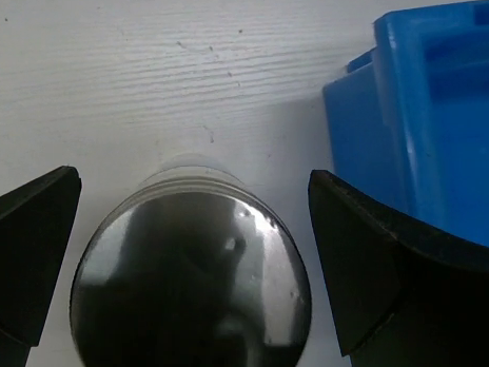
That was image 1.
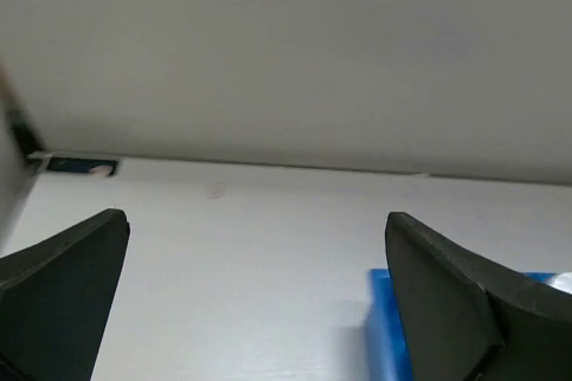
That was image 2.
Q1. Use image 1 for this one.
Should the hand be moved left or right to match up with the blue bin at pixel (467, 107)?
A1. right

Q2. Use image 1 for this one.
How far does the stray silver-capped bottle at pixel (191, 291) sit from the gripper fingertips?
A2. 57 mm

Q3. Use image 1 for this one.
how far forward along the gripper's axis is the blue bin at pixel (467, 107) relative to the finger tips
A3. 91 mm

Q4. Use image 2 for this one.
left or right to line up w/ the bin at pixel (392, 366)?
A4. right

